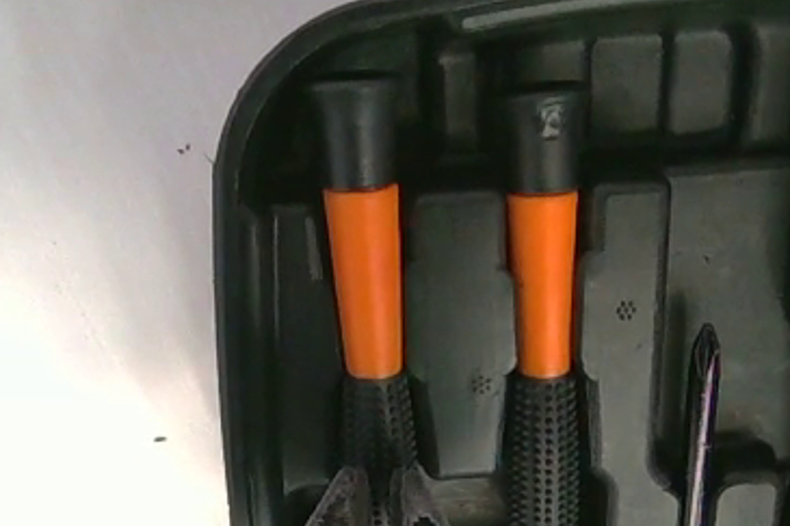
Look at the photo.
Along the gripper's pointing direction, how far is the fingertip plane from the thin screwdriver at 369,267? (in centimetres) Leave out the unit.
1.8
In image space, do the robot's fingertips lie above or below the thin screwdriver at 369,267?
below
